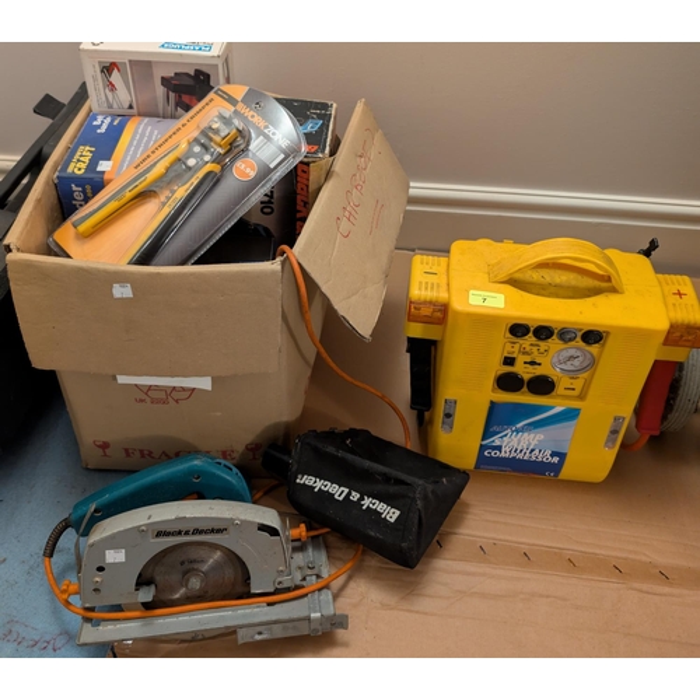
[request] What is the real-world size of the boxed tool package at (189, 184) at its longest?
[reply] about 0.278 m
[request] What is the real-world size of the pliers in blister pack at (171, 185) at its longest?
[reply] about 0.206 m
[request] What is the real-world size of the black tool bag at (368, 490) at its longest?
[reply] about 0.210 m
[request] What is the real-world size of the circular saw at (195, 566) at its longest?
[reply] about 0.293 m
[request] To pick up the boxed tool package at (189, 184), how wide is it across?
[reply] about 0.120 m
